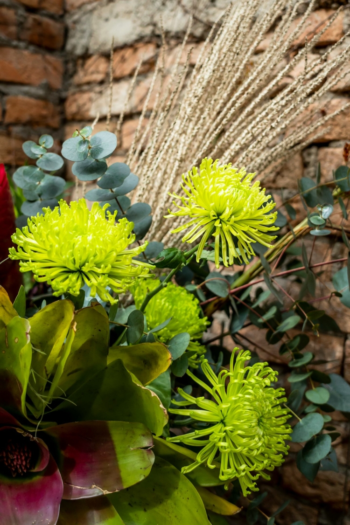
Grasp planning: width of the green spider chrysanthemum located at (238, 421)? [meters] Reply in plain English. To fit around the green spider chrysanthemum located at (238, 421), the fingers should spread 0.121 m.
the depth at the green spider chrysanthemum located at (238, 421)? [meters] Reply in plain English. The green spider chrysanthemum located at (238, 421) is at a depth of 0.584 m.
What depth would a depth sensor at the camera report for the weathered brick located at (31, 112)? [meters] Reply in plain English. The camera's distance to the weathered brick located at (31, 112) comes out to 1.335 m.
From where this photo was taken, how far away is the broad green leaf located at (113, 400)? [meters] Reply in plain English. From where the picture was taken, the broad green leaf located at (113, 400) is about 0.587 m away.
